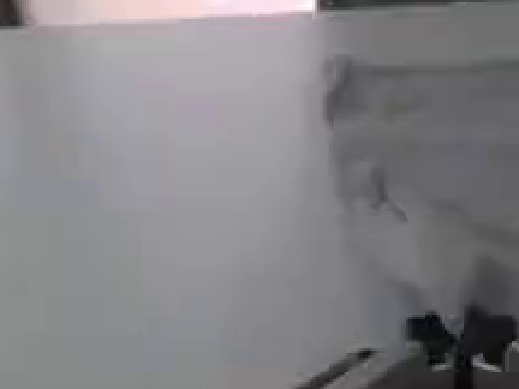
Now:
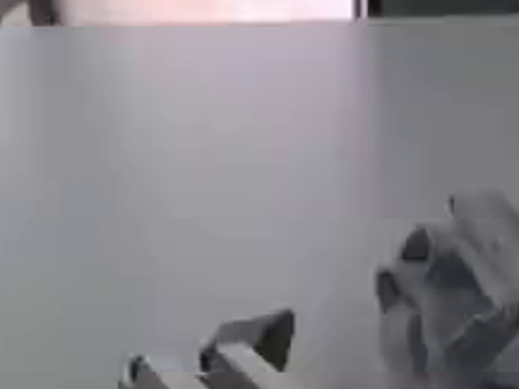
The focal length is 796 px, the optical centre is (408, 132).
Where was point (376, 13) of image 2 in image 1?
out of view
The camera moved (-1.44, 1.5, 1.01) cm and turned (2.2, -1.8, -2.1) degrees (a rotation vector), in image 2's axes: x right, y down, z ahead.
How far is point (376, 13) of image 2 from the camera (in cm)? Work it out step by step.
In image 1: out of view, so can't triangulate
Depth by eye ≈ 108.1 cm
